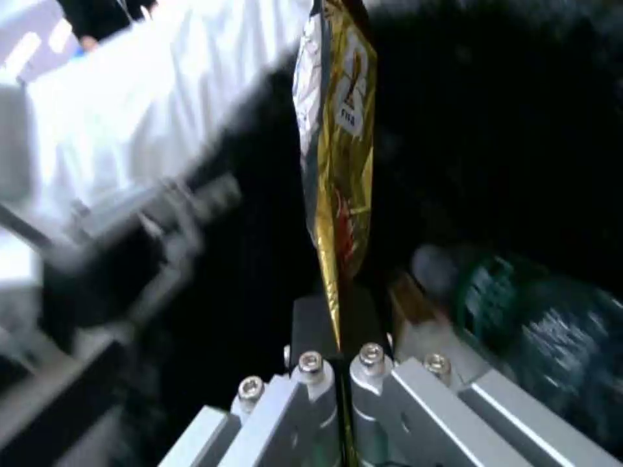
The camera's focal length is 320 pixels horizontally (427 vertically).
**Question:** From this vantage point, how far off is the gold-brown candy bar wrapper located at <338, 150>?
**Answer:** 0.110 m

**Question:** I need to know: is the surface at <50, 124> over 0.7 m from the camera? (Y/N)
**Answer:** N

**Question:** What depth does the camera see the surface at <233, 18> at?
**Answer:** 0.497 m

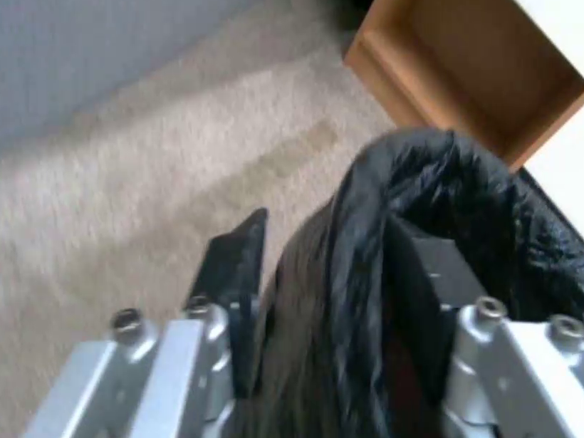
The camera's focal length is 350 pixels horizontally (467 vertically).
**Question:** From this vantage point, how far off is the surface at <117, 236>?
**Answer:** 0.374 m

**Question:** I need to know: is the surface at <150, 166> over 0.2 m from the camera? (Y/N)
**Answer:** Y

**Question:** What depth does the camera see the surface at <546, 171> at?
**Answer:** 0.911 m

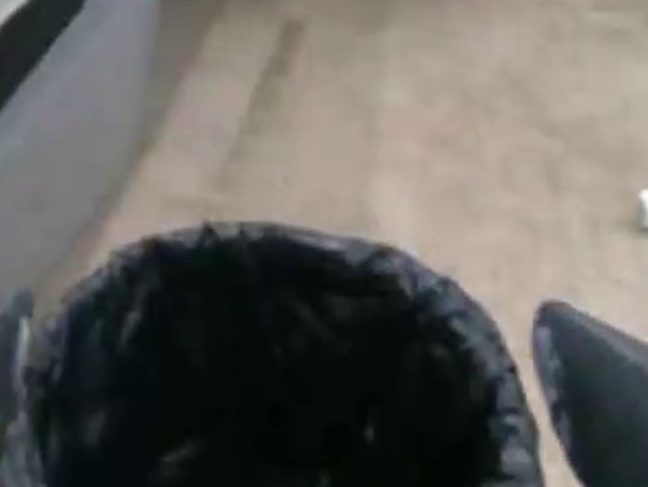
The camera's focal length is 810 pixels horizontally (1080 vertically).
**Question:** From this vantage point, how far off is the surface at <176, 46>?
**Answer:** 1.342 m

**Question:** I need to know: is the surface at <268, 150> over 2 m from the camera? (Y/N)
**Answer:** N

**Question:** What depth does the camera see the surface at <78, 162> at?
**Answer:** 0.910 m

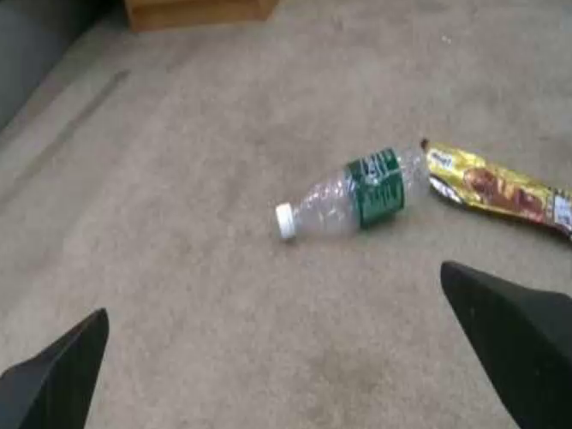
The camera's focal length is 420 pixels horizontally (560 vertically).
**Question:** From this vantage point, how far off is the carpet located at <247, 369>?
**Answer:** 0.408 m

**Question:** I need to know: is the surface at <479, 57> over 2 m from the camera? (Y/N)
**Answer:** N

**Question:** What depth does the camera see the surface at <474, 167> at?
**Answer:** 0.525 m

